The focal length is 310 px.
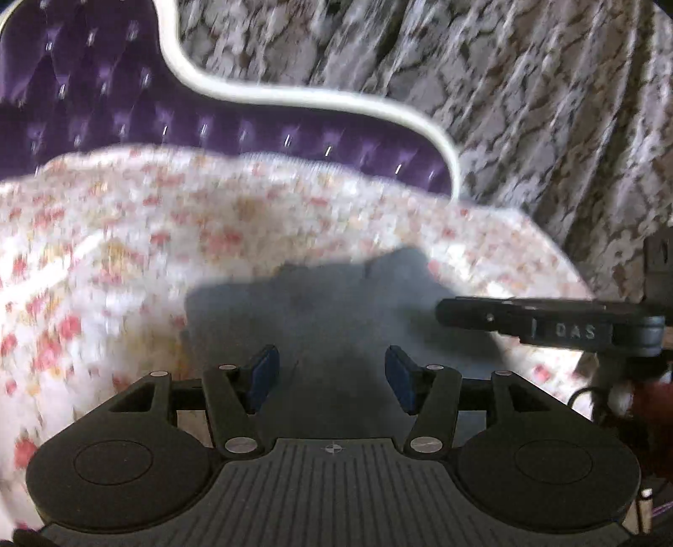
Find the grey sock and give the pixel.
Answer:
[320, 307]

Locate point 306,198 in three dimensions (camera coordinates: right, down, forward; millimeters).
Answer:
(-40, -132, 487)

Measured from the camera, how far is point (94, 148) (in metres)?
0.475

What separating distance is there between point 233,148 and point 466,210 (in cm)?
57.2

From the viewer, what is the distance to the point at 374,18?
0.508 meters

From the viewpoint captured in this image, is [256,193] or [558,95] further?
[558,95]

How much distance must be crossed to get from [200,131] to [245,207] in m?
0.325

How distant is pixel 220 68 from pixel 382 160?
440 mm

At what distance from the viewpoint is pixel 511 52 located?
558 mm

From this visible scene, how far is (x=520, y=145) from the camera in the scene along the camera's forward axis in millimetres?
739

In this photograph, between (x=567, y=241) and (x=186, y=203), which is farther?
(x=567, y=241)

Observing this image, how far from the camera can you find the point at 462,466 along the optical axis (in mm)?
51

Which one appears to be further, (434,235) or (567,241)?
(567,241)

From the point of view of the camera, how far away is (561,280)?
55.2 cm

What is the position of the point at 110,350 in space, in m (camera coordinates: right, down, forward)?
(-0.145, 0.045, 0.166)

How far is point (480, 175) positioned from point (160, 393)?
947 mm

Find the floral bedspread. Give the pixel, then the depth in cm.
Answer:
(105, 261), 23.0 cm

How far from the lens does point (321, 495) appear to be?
1.85 inches

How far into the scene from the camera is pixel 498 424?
0.063 meters
